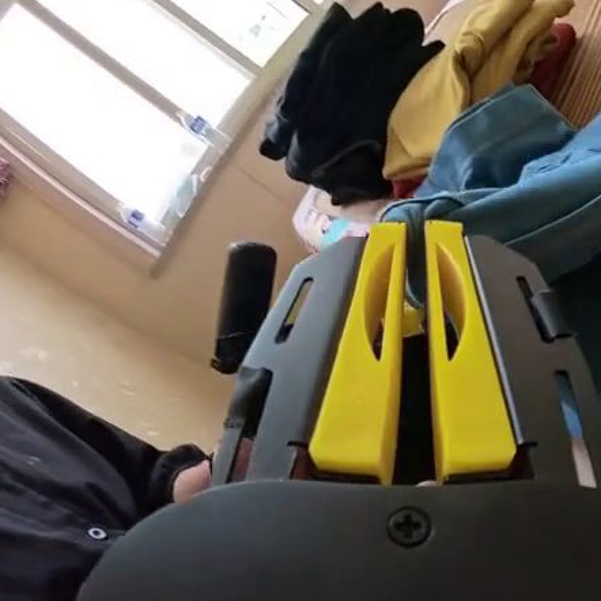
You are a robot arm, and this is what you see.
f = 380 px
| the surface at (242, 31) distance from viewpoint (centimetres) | 146.4 |
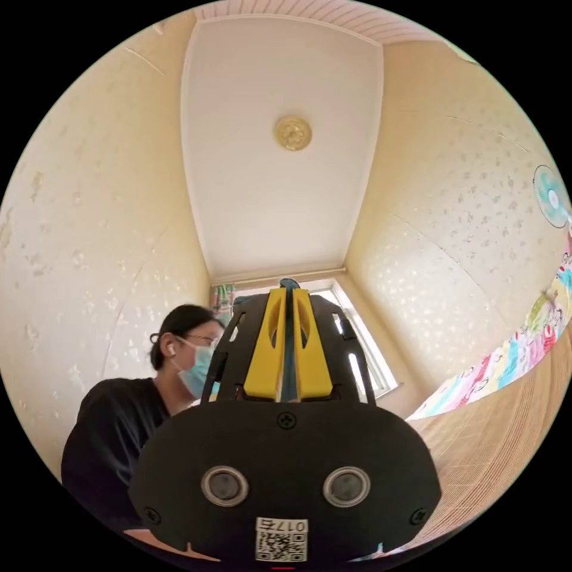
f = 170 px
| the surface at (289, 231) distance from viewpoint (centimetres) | 230.6 |
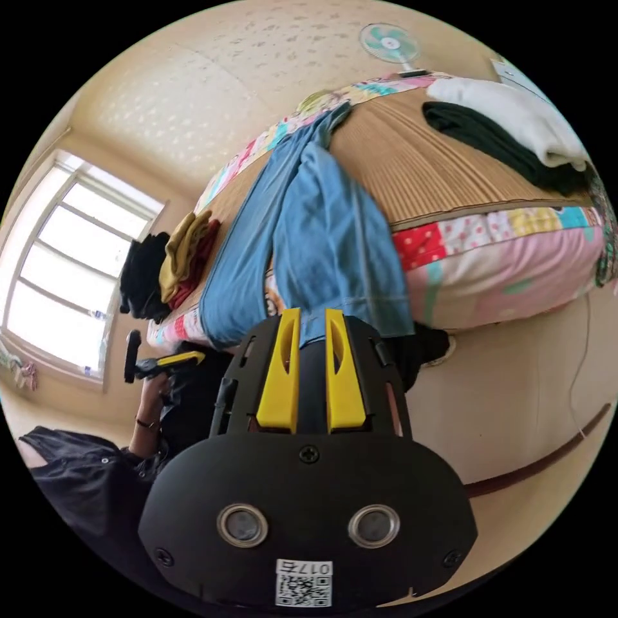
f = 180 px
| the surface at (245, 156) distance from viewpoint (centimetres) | 94.3 |
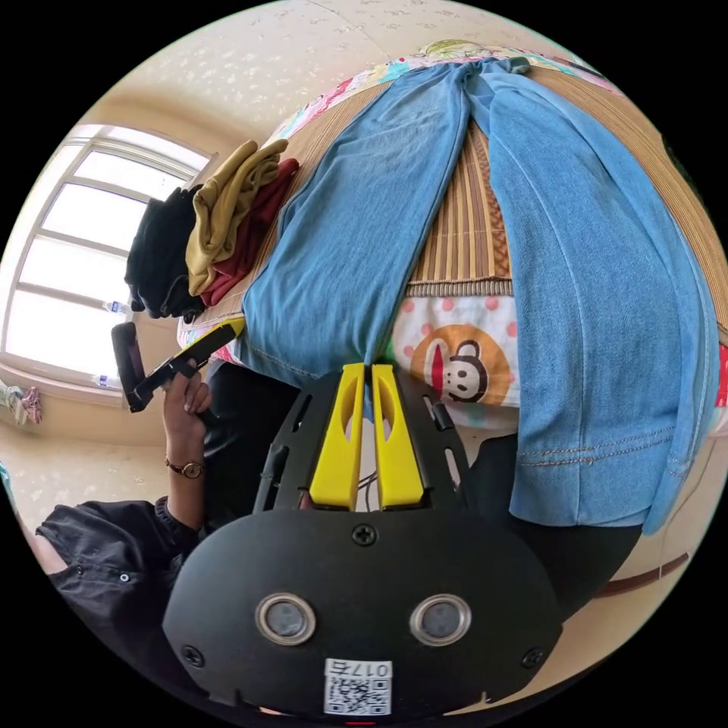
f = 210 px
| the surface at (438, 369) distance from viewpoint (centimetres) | 14.2 |
